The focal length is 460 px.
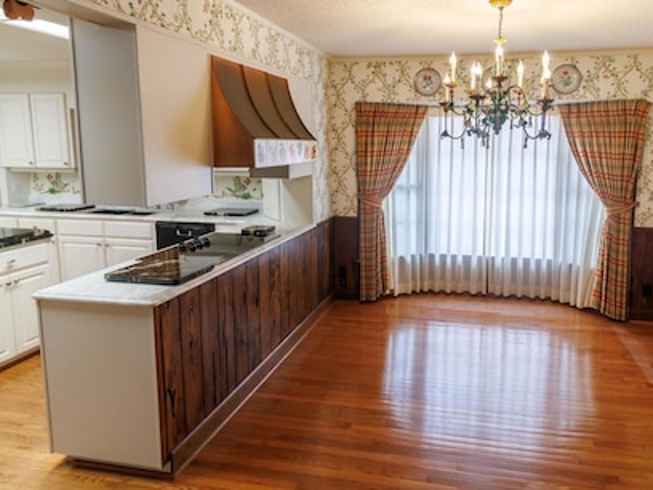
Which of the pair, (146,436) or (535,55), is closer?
(146,436)

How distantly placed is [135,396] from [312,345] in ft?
5.90

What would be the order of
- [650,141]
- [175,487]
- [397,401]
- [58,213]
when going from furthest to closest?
[58,213]
[650,141]
[397,401]
[175,487]

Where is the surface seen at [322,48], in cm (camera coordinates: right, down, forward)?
(-2, -188, 433)

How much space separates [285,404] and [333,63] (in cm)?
337

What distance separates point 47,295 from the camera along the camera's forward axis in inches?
99.0

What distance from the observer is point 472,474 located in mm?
2387

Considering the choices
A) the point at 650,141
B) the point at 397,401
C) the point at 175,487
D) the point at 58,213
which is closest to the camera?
the point at 175,487

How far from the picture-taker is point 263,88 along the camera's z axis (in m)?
3.35

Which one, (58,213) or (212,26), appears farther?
(58,213)

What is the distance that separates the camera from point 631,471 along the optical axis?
7.53 feet

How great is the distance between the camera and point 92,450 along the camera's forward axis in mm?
2645

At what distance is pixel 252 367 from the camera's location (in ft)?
11.1

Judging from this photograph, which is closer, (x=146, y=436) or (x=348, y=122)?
(x=146, y=436)

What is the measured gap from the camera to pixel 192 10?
2.66 meters

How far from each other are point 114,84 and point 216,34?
2.70ft

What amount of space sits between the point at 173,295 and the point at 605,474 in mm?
2388

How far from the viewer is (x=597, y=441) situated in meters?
2.55

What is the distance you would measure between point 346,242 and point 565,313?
2387 mm

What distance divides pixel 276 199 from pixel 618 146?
333cm

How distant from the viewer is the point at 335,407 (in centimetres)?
310

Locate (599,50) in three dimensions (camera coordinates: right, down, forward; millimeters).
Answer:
(2566, -1827, 3930)

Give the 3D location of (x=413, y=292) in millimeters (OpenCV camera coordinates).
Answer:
(1010, 523, 5195)
